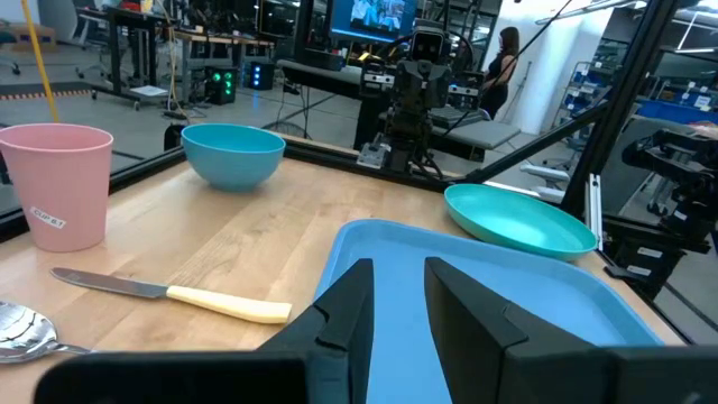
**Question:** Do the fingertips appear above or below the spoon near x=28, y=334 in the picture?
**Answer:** above

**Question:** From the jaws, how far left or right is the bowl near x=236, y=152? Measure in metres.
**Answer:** left: 0.185 metres

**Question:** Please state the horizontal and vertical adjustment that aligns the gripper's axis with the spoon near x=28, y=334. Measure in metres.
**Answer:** left: 0.231 metres, down: 0.107 metres

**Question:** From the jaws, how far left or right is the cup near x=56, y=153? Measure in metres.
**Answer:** left: 0.269 metres

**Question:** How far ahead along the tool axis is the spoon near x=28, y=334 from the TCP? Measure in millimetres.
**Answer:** 97 millimetres

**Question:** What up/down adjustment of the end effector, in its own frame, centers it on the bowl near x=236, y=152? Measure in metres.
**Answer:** down: 0.046 metres

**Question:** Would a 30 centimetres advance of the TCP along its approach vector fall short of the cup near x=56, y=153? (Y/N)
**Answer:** N

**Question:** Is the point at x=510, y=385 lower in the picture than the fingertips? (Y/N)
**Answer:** Y

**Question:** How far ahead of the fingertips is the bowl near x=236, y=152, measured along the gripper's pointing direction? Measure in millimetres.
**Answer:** 397 millimetres

